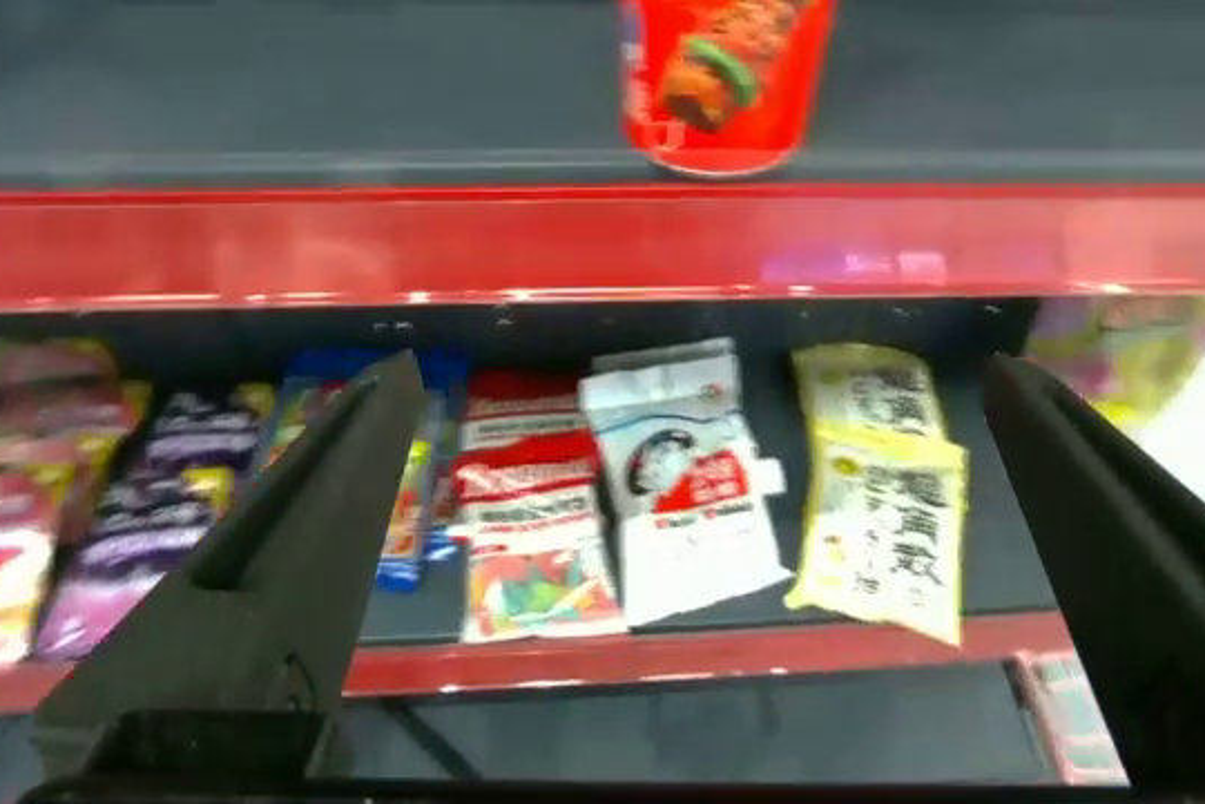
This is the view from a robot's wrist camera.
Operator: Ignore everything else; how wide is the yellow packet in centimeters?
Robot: 13 cm.
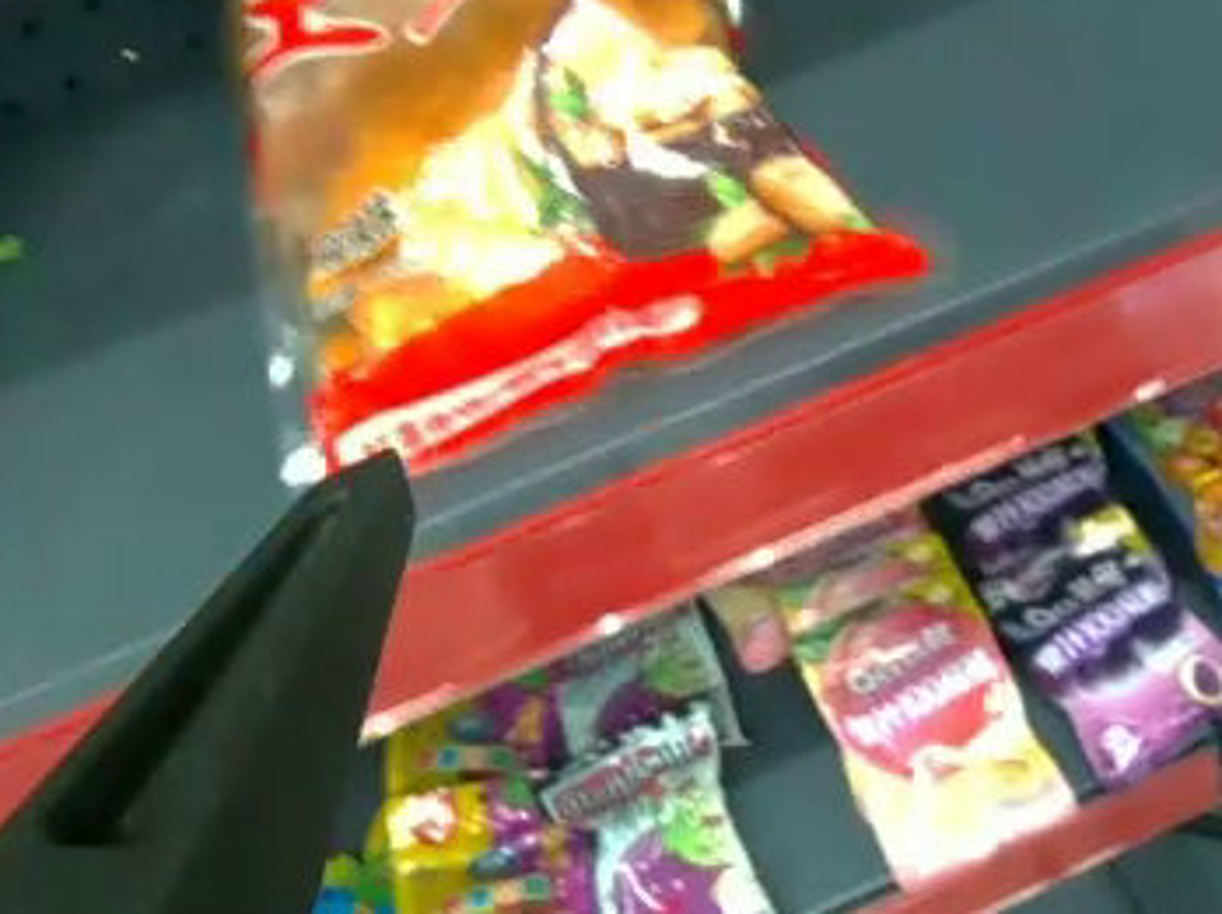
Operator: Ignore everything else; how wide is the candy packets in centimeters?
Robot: 11 cm.
